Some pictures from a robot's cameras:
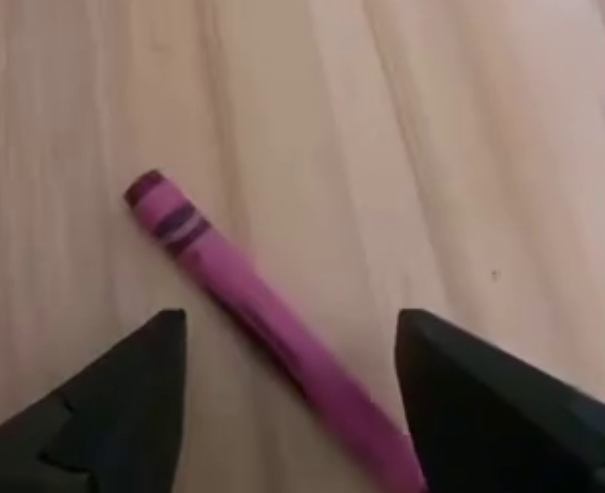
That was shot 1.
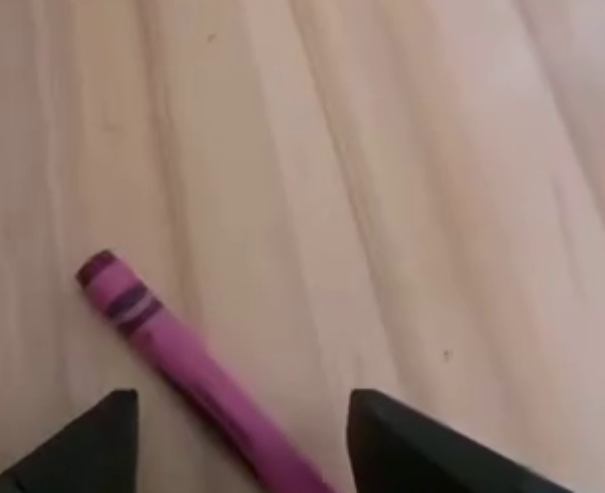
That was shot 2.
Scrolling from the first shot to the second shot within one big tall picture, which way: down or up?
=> up
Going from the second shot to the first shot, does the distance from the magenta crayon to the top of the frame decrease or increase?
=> decrease
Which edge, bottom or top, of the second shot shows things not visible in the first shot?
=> top
